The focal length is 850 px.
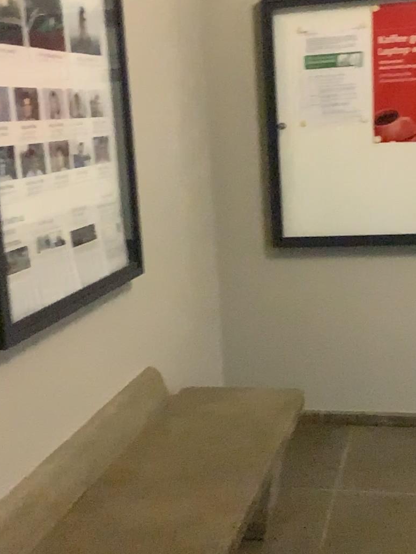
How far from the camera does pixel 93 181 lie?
2.65m

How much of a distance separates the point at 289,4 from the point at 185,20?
0.49m

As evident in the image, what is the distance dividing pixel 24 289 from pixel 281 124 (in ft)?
6.45

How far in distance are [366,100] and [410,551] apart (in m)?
1.93

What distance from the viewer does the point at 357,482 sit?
341 cm

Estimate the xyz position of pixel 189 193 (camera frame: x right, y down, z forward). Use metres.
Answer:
(-0.08, -0.37, 3.72)

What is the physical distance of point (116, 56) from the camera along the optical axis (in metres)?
2.81

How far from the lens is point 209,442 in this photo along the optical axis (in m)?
2.77

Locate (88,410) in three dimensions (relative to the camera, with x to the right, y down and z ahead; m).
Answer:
(-0.36, 0.41, 2.64)

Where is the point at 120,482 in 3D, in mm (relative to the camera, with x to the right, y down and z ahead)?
(-253, 601, 2516)

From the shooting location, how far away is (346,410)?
4.07 m

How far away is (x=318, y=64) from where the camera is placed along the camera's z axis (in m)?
3.78

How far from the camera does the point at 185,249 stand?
364cm

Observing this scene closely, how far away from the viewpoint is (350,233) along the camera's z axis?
12.8 ft

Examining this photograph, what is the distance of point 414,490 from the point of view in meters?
3.31
